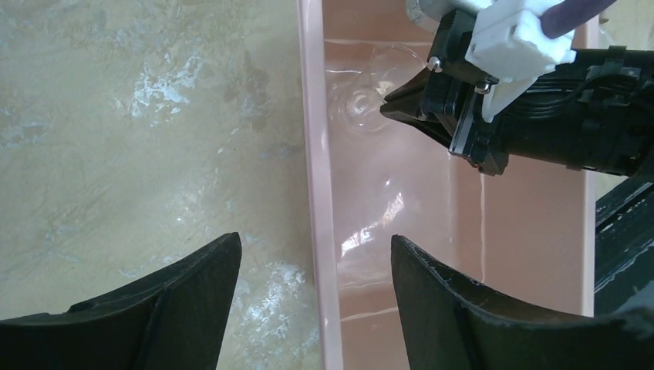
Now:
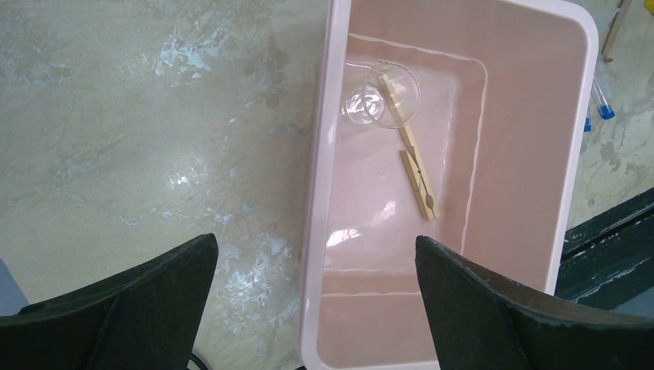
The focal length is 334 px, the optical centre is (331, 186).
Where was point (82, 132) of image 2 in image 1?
[66, 190]
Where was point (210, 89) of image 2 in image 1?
[192, 122]
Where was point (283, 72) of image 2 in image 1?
[265, 92]
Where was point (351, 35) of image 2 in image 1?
[327, 40]
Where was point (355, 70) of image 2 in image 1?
[338, 76]
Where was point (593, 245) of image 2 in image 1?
[620, 216]
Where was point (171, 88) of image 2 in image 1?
[151, 128]
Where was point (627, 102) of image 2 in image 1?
hidden
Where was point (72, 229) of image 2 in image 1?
[71, 292]
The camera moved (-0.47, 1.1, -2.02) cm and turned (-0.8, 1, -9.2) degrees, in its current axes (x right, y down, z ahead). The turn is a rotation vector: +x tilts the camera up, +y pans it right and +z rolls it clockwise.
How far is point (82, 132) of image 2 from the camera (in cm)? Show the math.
In image 1: (66, 190)
Lens distortion: small
Without the rotation = (66, 190) rotated by (0.8, -1, 9.2) degrees = (59, 142)
Parallax in x = 59 - 82 = -23 px
Pixels from centre = 59 - 331 = -272 px
Depth = (focal length · move right - pixels from centre · move ahead) / parallax = (334 · (-0.47) - (-272) · (-2.02)) / (-23) = (-156.98 - 549.44) / (-23) = -706.42 / (-23) = 30.7 cm
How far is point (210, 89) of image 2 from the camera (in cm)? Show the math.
In image 1: (192, 122)
Lens distortion: small
Without the rotation = (192, 122) rotated by (0.8, -1, 9.2) degrees = (197, 95)
Parallax in x = 197 - 210 = -13 px
Pixels from centre = 197 - 331 = -134 px
Depth = (focal length · move right - pixels from centre · move ahead) / parallax = (334 · (-0.47) - (-134) · (-2.02)) / (-13) = (-156.98 - 270.68) / (-13) = -427.66 / (-13) = 32.9 cm
